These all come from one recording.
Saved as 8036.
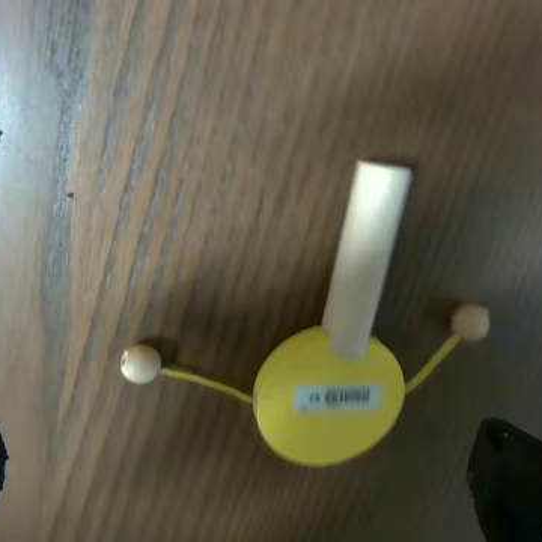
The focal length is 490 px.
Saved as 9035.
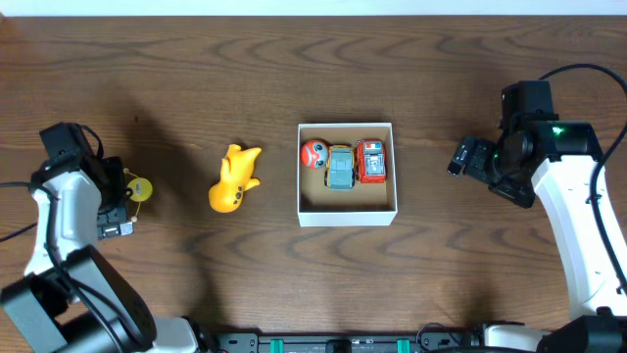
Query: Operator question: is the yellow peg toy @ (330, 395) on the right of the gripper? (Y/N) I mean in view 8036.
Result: Y.
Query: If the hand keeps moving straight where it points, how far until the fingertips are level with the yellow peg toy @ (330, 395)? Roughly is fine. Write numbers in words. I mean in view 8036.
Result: Five centimetres.
